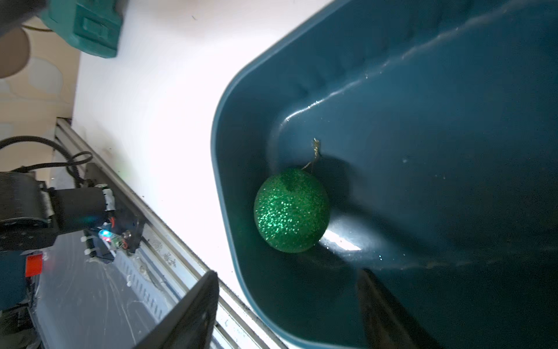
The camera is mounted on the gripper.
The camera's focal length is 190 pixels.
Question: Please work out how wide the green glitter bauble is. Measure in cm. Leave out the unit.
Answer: 5.6

